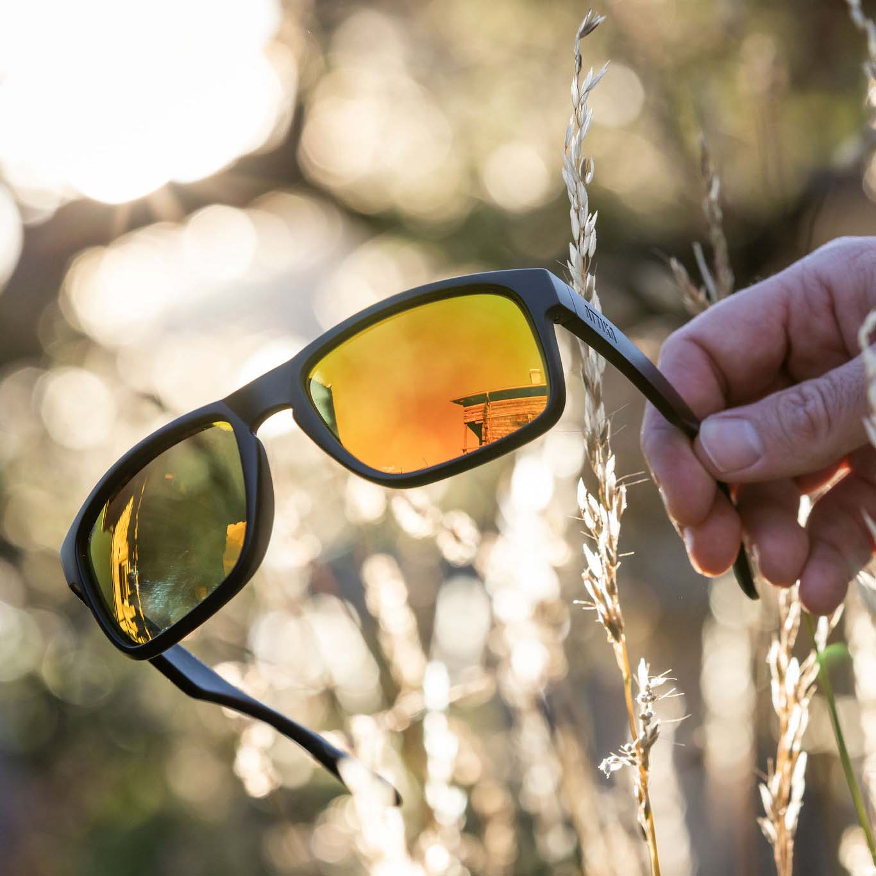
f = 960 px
What's the range from the camera to the sunglasses at (365, 421)? Answer in a sentence.
The depth at the sunglasses at (365, 421) is 9.5 inches.
I'd like the distance from the camera to the black sunglasses frame at (292, 394). Answer in a sentence.
The black sunglasses frame at (292, 394) lies at roughly 9.1 inches from the camera.
Would you say the orange mirrored lens at (433, 382) lies more than 5 inches from where the camera is? True or false?
true
The nose bridge of sunglasses at (263, 396): more than 16 inches from the lens or not? True or false?
false
Tell me how far into the scene the spot at (241, 421) sits, measured from the camera. Answer in a sentence.
Judging by eye, the spot at (241, 421) is 9.2 inches from the camera.
Depth reading at the spot at (156, 585)? Answer in a sentence.
The spot at (156, 585) sits 9.3 inches from the camera.
